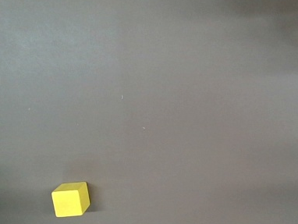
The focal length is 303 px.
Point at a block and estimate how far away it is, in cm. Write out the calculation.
Position in the image: (72, 200)
Edge pixels: (52, 201), (90, 197)
Apparent size = sqrt((90 - 52)^2 + (201 - 197)^2) = 38 px
Actual size ≈ 6.8 cm
Distance from the camera = focal length * actual size / apparent size = 303 * 6.8 / 38 = 54.2 cm
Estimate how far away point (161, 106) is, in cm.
55.5
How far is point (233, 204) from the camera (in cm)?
59.8
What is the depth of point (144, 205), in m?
0.597
